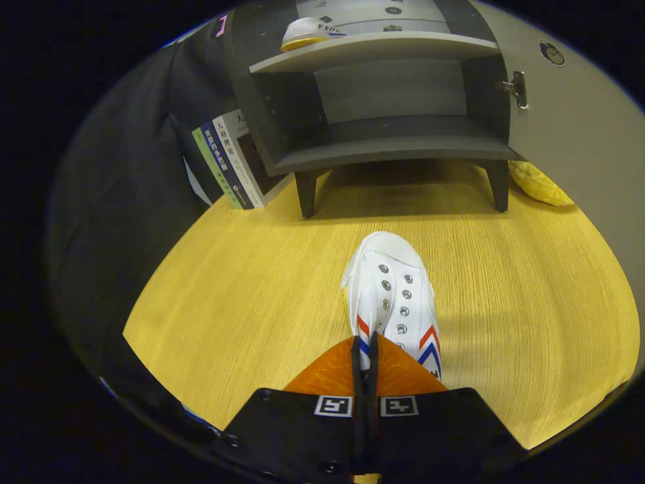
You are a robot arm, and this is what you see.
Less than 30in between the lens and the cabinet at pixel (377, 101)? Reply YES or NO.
YES

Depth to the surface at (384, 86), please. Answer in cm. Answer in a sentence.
From where the picture was taken, the surface at (384, 86) is about 35.6cm away.

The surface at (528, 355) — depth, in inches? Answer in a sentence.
The camera sees the surface at (528, 355) at a depth of 4.4in.

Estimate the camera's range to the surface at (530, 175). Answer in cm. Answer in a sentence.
From the lens, the surface at (530, 175) is about 21.9cm away.

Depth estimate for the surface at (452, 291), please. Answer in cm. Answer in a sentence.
The surface at (452, 291) has a depth from the camera of 20.0cm.

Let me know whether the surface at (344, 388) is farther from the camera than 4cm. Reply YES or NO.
YES

